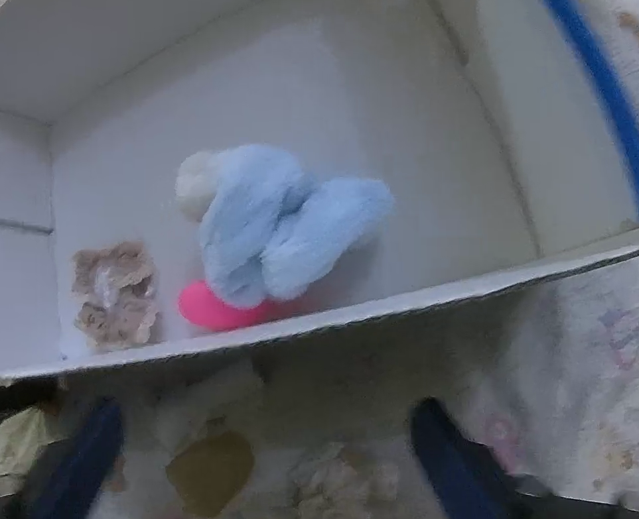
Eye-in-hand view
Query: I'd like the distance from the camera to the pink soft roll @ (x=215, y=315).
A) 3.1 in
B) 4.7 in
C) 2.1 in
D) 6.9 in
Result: D
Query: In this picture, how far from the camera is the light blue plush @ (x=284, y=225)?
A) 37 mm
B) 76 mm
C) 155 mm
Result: C
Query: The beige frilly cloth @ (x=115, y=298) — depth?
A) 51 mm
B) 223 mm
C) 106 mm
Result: B
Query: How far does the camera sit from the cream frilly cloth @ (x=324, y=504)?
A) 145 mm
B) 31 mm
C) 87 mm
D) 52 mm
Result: A
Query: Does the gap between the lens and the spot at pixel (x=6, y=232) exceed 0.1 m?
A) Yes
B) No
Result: A
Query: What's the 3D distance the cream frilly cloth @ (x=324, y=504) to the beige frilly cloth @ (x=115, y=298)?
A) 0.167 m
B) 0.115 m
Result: A
